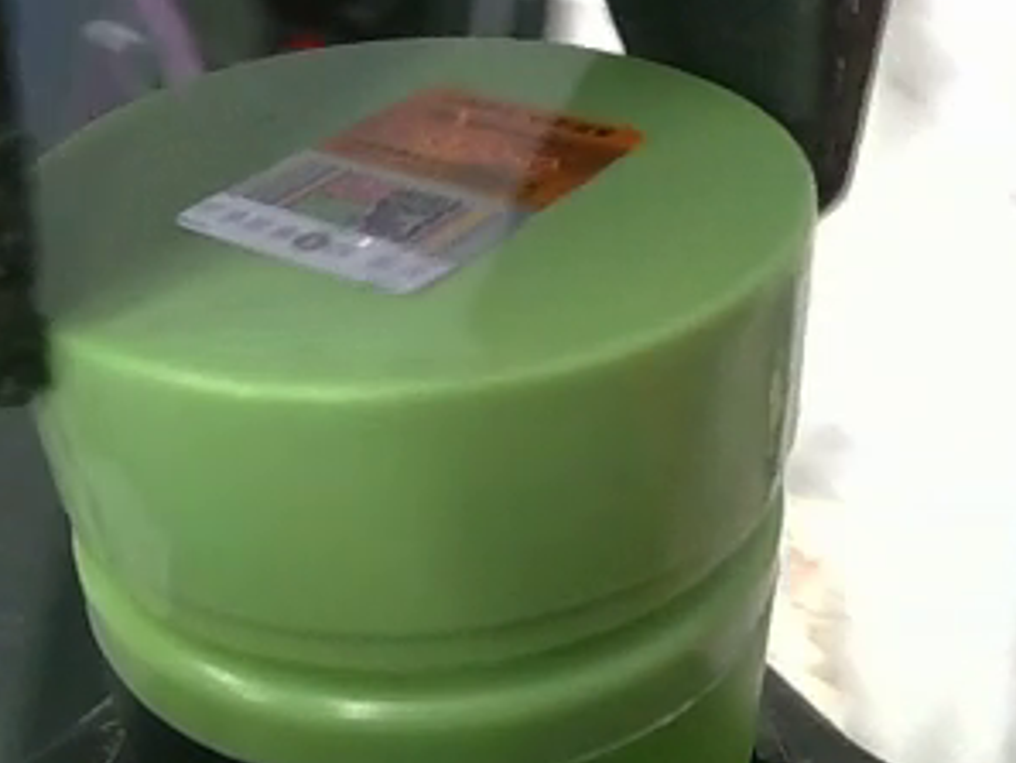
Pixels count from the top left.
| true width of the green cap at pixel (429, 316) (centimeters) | 4.0 |
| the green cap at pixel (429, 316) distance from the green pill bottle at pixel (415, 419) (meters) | 0.007 |
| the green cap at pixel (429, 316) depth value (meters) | 0.068 |
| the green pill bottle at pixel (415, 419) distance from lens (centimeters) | 6.4 |
